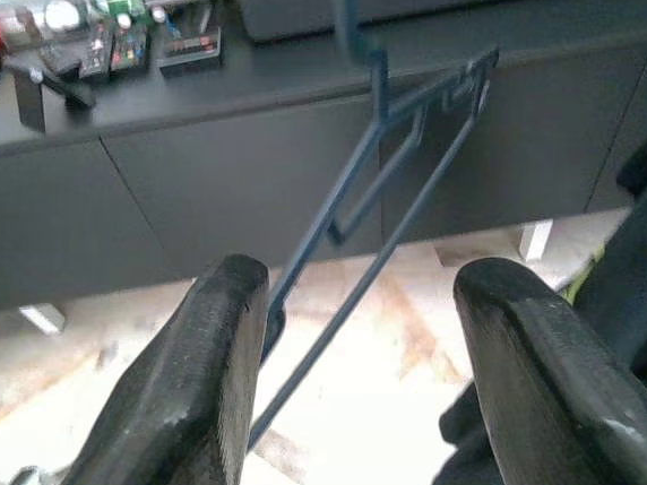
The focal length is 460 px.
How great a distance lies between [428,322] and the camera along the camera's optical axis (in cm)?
92.9

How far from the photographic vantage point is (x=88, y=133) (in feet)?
1.961

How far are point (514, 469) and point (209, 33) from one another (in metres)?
0.739

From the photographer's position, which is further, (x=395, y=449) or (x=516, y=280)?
(x=395, y=449)

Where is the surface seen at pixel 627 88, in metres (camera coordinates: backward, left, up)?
(-0.630, -0.420, 0.213)

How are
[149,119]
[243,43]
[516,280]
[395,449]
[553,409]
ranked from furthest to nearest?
[395,449] → [243,43] → [149,119] → [516,280] → [553,409]

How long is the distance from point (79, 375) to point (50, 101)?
582 mm

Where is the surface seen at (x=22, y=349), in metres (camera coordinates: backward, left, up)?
(-1.026, 0.666, -0.238)

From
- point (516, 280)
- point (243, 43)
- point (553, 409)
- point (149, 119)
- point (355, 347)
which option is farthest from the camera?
point (355, 347)

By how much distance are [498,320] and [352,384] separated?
0.831 m

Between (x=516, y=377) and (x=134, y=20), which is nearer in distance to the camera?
(x=516, y=377)

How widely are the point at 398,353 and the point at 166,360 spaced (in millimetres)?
874

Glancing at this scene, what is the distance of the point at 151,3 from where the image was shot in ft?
2.409

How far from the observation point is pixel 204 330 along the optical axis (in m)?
0.066

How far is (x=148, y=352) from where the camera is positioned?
6.6 cm

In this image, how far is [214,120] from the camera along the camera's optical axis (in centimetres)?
59.6

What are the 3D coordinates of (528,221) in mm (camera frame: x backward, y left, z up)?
(-827, -371, 39)

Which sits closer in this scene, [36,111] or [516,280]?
[516,280]

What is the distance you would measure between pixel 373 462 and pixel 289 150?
534 mm

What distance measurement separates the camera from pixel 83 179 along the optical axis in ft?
2.114

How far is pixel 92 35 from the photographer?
2.505 feet

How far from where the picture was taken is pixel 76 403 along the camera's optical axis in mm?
922
